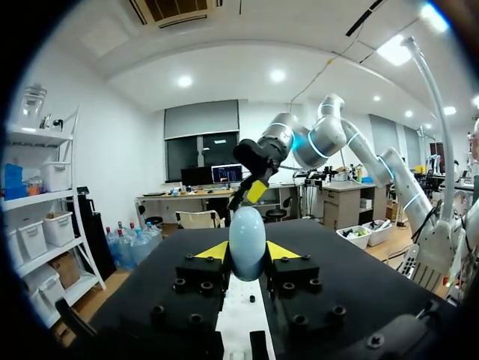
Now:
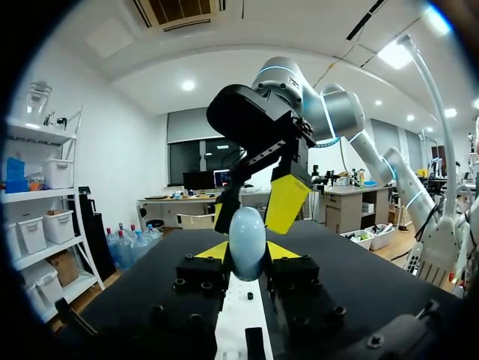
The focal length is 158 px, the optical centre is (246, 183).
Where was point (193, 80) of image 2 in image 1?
[190, 76]
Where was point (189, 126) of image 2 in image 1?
[186, 121]
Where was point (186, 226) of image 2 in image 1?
[185, 223]
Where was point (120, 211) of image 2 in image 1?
[119, 209]
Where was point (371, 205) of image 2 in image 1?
[369, 201]
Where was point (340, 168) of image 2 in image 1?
[338, 163]
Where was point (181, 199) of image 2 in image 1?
[179, 196]
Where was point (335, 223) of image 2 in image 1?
[333, 219]
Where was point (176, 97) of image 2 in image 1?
[172, 94]
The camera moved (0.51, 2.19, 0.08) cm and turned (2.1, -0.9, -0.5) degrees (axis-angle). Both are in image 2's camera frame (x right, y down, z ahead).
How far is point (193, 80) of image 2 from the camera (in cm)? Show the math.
Same point in image 1: (190, 76)
Lens distortion: too large to triangulate
Depth ≈ 187.1 cm
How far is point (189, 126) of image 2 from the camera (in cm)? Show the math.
Same point in image 1: (186, 121)
Lens distortion: too large to triangulate
Depth ≈ 296.0 cm
